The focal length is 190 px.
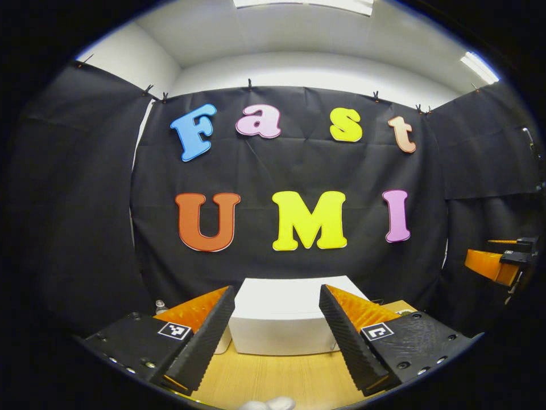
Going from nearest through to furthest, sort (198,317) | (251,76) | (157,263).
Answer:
1. (198,317)
2. (157,263)
3. (251,76)

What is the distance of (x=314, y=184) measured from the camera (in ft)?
2.539

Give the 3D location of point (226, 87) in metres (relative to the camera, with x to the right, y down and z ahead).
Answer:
(-0.274, -0.752, 0.803)

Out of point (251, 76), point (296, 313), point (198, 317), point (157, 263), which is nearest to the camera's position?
point (198, 317)

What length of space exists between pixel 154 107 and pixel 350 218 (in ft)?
4.138

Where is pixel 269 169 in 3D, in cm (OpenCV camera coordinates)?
(-1.5, -17.6, 77.7)

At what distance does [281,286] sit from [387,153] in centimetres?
84.8

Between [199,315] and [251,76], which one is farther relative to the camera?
[251,76]

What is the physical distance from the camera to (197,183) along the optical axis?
76.1 centimetres

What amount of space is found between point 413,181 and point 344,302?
3.063 feet

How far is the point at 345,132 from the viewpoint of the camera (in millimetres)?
788

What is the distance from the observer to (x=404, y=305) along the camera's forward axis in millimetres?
546

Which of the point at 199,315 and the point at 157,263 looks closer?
the point at 199,315

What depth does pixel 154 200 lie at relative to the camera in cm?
71.5

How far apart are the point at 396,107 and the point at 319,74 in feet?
1.761

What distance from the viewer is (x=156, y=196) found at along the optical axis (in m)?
0.719

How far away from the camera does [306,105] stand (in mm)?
797

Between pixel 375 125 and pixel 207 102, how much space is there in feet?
3.018

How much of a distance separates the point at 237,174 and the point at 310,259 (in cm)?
52.8

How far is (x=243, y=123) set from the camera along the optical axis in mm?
785

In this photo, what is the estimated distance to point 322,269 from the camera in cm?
74.3

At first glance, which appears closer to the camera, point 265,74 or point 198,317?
point 198,317

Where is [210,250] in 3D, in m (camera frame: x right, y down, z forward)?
(-0.273, 0.220, 0.735)
